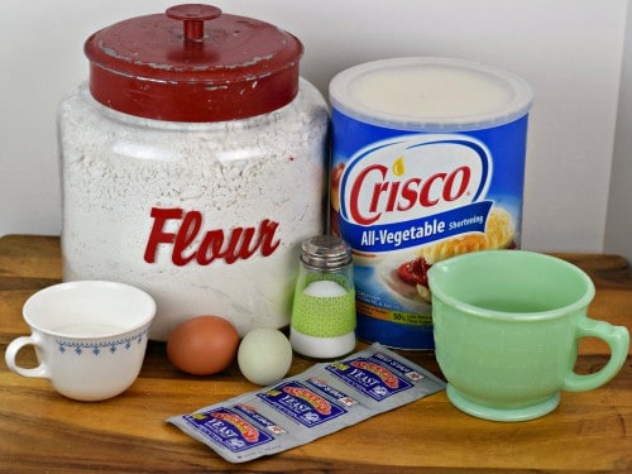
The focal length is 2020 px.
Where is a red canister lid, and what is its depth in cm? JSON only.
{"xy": [194, 65], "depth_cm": 131.3}
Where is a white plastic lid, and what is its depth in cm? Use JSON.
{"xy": [430, 95], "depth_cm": 137.8}
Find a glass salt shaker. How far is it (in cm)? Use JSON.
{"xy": [324, 300], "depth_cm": 136.2}
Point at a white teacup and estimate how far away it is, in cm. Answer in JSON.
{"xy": [86, 338], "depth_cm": 127.5}
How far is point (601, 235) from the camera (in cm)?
155.1
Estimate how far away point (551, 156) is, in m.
1.52
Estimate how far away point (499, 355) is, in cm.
126.9
